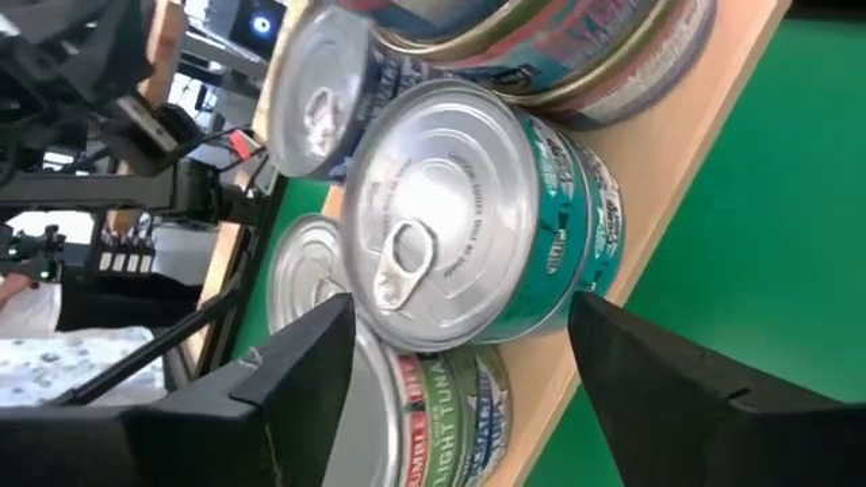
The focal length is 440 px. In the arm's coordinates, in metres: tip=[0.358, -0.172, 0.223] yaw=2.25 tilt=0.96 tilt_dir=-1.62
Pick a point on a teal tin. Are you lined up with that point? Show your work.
Teal tin: at (472, 232)
Where the gripper would land if lowered straight down: (513, 320)
Gap right in the image ≈ -0.009 m
Gap up in the image ≈ 0.025 m
Image right, in the arm's axes = (cos(yaw), sin(yaw)) = (cos(2.25), sin(2.25)) = (-0.628, 0.778)
Image up, in the arm's axes = (-sin(yaw), cos(yaw)) = (-0.778, -0.628)
Move = gap right × image right + gap up × image up = -0.009 × (-0.628, 0.778) + 0.025 × (-0.778, -0.628) = (-0.014, -0.023) m
Goal = tip + move = (0.358, -0.172) + (-0.014, -0.023) = (0.344, -0.195) m
Distance to move = √((-0.014)² + (-0.023)²) = 0.027 m
Lined up (within 0.02 m)? 0.027 ≥ 0.02, so no
